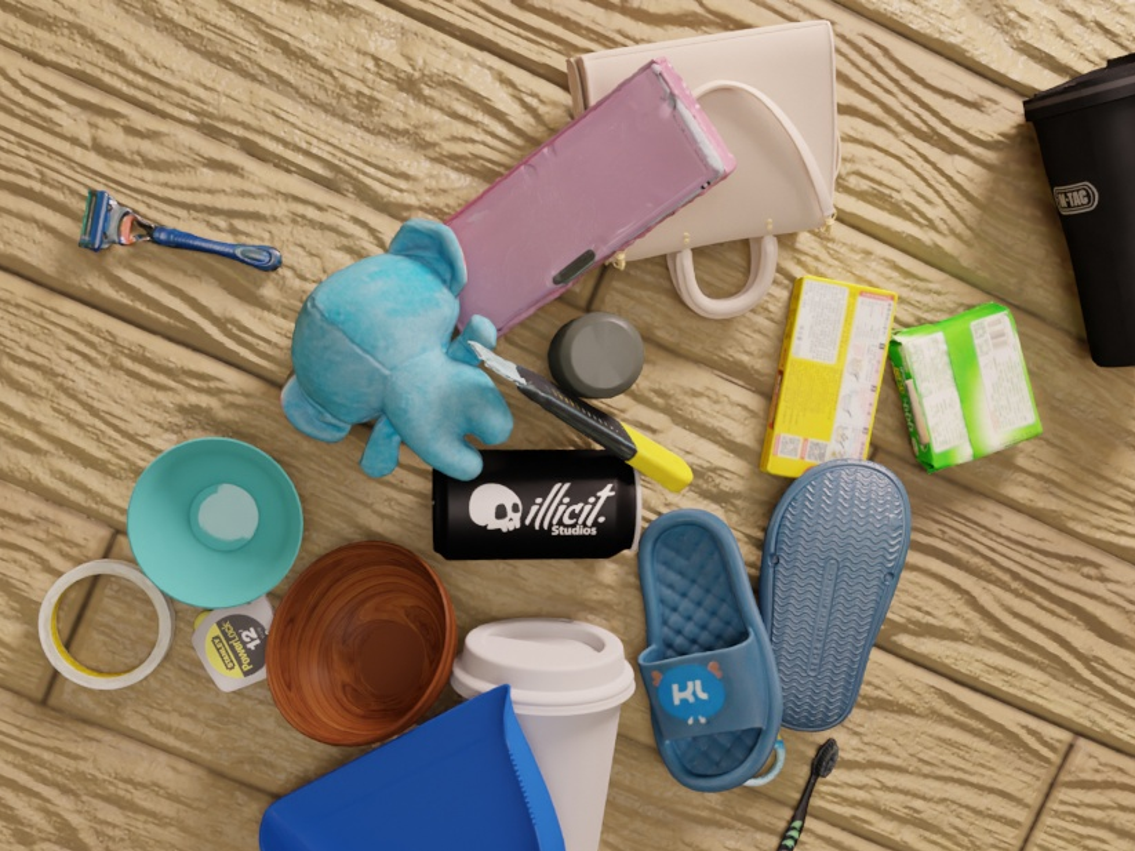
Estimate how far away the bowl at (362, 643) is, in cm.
91.2
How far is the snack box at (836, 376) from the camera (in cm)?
95.9
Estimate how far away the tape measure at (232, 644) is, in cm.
93.7
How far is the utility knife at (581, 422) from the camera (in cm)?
86.7
